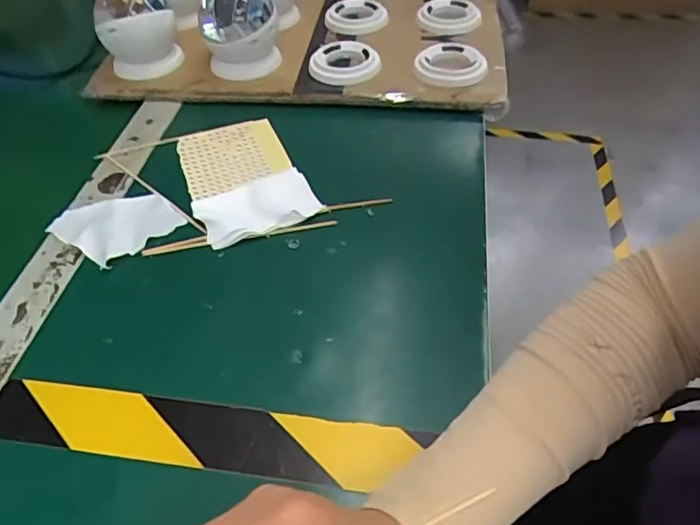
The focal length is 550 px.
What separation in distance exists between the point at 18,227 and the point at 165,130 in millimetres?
391

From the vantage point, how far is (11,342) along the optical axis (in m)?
0.366

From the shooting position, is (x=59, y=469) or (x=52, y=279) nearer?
(x=59, y=469)

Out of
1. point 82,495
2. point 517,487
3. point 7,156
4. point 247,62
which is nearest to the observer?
point 517,487

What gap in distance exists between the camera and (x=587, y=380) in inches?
10.76

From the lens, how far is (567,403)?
27.0cm

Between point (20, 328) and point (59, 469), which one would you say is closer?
point (59, 469)

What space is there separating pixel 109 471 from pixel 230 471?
0.227 feet

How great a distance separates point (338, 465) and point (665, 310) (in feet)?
0.631

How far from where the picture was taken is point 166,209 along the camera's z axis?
446 mm

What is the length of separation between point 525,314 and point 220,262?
150.0 cm

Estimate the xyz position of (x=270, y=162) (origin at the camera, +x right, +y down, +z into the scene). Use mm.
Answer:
(-70, -88, 482)

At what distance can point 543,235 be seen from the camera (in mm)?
1770

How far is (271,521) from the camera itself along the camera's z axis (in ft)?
0.623

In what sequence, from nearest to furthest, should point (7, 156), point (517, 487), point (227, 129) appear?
point (517, 487) < point (227, 129) < point (7, 156)

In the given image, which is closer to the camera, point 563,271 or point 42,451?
point 42,451

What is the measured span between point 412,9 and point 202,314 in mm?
483

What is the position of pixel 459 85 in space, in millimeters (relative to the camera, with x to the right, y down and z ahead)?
(106, -170, 530)

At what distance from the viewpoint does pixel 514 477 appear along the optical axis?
25.3 cm

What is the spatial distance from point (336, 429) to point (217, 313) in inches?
4.74

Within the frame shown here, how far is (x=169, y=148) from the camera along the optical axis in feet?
1.685

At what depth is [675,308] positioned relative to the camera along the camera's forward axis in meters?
0.287

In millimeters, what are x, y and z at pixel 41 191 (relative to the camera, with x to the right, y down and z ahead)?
(-428, -98, 757)
